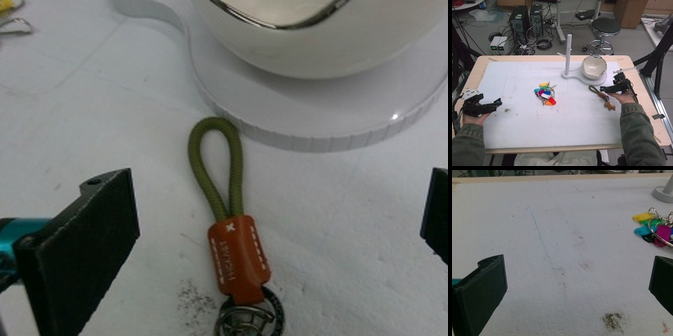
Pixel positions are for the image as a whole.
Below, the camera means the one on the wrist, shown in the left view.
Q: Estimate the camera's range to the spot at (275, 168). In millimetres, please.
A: 168 mm
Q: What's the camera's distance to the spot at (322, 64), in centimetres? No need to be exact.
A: 13 cm
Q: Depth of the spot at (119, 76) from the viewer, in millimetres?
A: 217 mm
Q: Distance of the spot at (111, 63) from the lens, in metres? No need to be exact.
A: 0.22 m
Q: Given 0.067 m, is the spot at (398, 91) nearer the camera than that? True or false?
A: False
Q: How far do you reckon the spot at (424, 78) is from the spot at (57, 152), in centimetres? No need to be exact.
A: 22 cm
